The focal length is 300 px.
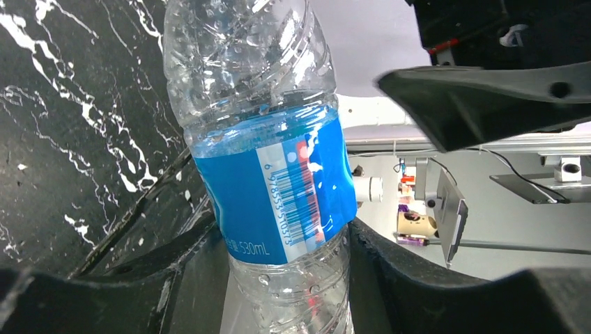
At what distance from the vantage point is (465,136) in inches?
7.05

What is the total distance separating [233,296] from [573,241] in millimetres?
3297

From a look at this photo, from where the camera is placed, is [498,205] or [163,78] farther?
[498,205]

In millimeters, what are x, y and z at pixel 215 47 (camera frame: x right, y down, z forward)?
(-24, -39, 95)

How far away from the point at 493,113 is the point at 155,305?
0.184 metres

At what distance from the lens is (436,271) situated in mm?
66

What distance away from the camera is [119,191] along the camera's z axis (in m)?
0.309

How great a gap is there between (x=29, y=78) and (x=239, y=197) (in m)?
0.248

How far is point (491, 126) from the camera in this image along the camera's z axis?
6.67 inches

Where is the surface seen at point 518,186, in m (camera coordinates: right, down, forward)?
(0.518, 0.038, 0.674)

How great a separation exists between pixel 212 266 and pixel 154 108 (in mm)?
298

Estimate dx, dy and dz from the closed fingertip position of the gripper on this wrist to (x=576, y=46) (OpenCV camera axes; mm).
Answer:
(150, -83, 4)

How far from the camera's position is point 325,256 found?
10.7 centimetres

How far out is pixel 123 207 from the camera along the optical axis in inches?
12.29

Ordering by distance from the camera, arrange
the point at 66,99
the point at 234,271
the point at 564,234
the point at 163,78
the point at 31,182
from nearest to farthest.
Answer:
1. the point at 234,271
2. the point at 31,182
3. the point at 66,99
4. the point at 163,78
5. the point at 564,234

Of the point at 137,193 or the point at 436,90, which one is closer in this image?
the point at 436,90

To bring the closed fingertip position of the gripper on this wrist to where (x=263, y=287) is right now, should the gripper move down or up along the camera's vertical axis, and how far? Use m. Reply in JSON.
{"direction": "down", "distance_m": 0.024}

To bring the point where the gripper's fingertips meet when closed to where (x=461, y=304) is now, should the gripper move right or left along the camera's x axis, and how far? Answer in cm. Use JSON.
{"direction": "right", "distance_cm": 2.8}

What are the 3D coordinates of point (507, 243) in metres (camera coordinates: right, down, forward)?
(1.945, 0.665, 2.670)

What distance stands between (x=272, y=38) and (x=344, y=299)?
0.099m

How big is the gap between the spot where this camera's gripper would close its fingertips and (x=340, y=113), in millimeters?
399

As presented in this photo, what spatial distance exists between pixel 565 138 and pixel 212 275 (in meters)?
0.862

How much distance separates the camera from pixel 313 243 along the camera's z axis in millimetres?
103

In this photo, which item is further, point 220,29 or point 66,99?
point 66,99

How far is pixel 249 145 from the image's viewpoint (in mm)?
92

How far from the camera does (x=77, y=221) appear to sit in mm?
269

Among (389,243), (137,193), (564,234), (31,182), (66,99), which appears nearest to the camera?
(389,243)
